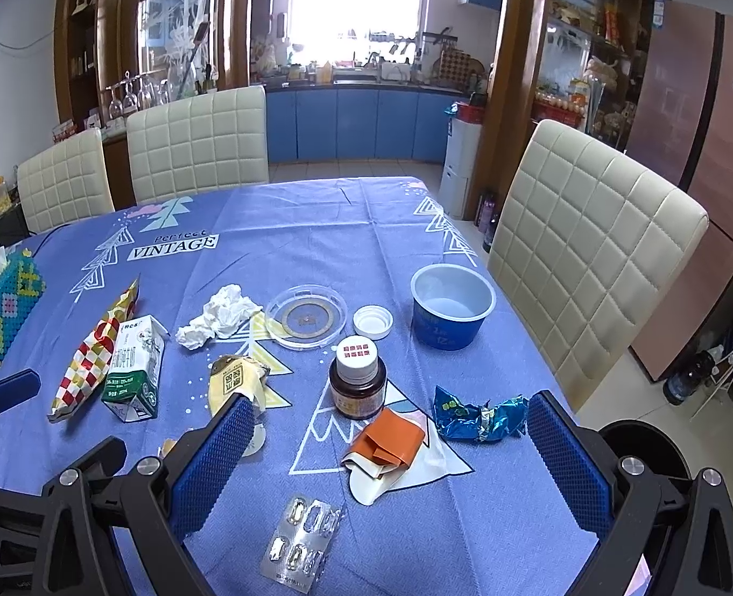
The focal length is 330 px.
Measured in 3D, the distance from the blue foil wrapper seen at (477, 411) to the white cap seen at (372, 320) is 14.7 cm.
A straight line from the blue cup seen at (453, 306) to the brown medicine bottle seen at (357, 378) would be 17.0 cm long.
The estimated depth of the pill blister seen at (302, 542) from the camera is 18.5 cm.
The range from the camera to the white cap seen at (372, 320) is 34.7 cm.
